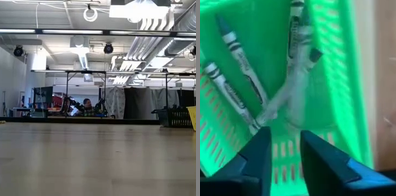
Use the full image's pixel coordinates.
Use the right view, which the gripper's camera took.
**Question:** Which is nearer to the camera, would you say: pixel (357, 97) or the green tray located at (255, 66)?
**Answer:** Pixel (357, 97)

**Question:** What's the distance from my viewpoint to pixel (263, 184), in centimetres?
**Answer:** 6.4cm

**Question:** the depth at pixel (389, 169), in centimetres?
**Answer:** 23.5cm

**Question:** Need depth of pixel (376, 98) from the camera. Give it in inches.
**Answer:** 7.6in

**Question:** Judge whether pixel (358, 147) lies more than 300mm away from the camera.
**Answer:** No

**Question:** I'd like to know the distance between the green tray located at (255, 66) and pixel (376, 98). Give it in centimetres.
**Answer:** 10.4cm

